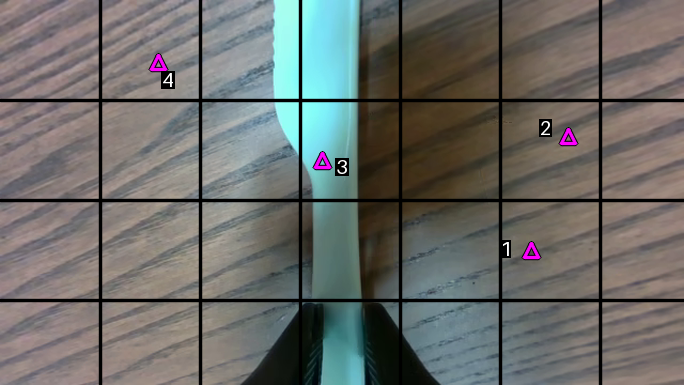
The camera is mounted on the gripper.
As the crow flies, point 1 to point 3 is 6.2 centimeters.
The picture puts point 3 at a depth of 8.6 centimeters.
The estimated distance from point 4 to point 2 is 10.0 centimeters.
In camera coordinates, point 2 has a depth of 8.3 centimeters.
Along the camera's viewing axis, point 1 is 9.3 centimeters out.
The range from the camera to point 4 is 8.3 centimeters.
